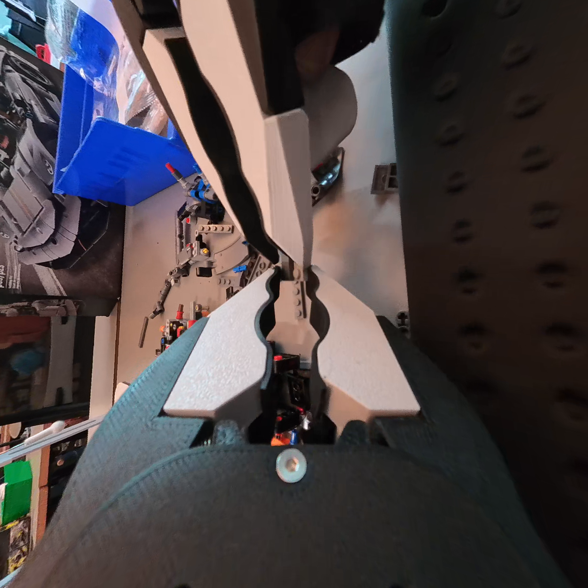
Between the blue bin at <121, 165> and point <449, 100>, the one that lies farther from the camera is the blue bin at <121, 165>.
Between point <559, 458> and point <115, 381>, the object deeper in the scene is point <115, 381>.
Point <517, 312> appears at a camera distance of 3.6 in.
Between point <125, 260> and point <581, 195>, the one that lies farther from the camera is point <125, 260>.
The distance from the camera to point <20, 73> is 14.8 in.
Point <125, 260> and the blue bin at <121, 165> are 8.8 in apart.
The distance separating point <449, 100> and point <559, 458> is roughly 5.6 in.
